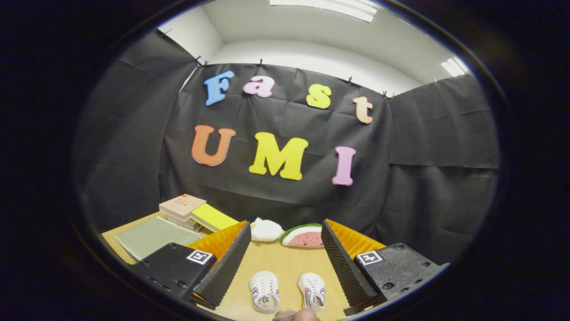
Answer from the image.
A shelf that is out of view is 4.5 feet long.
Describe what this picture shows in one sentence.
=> A gripper reaches over a wooden table with a pair of small white shoes, a watermelon slice-shaped item, a white object and some books, in front of a black curtain with colourful letters on it.
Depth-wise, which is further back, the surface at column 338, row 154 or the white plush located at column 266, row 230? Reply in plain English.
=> In this photo, of the surface at column 338, row 154 and the white plush located at column 266, row 230, the more distant one is the surface at column 338, row 154.
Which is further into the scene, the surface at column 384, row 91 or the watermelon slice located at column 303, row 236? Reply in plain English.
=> Of the two, the surface at column 384, row 91 and the watermelon slice located at column 303, row 236, the farther is the surface at column 384, row 91.
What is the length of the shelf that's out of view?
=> 4.5 feet
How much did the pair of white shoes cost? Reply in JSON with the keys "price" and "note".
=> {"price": null, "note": "The price can't be told from the photo."}
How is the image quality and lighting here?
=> The scene is evenly lit and fairly clear, with a strong fisheye curve and dark edges around the view.
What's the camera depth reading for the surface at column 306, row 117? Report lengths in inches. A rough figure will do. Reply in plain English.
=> From the viewpoint of this photo, the surface at column 306, row 117 is 40 in away.
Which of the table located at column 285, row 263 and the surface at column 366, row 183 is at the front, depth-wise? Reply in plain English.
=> Looking at the table located at column 285, row 263 and the surface at column 366, row 183, what sits nearer the lens is the table located at column 285, row 263.
